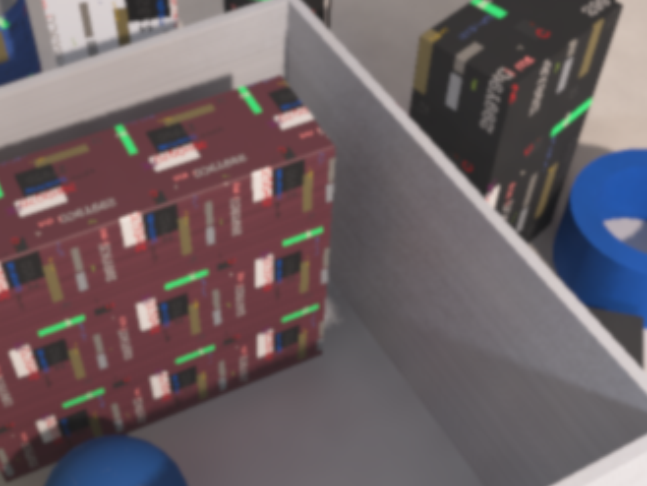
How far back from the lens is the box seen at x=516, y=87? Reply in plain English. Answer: Looks like 479 millimetres.
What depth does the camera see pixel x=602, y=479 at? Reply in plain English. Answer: 340 millimetres from the camera.
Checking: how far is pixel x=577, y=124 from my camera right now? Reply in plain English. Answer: Approximately 576 millimetres.
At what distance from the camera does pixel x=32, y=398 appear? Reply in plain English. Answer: About 465 millimetres.
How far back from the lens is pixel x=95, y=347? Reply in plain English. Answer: Approximately 461 millimetres.
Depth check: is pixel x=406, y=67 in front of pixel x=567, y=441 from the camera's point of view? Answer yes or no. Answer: no
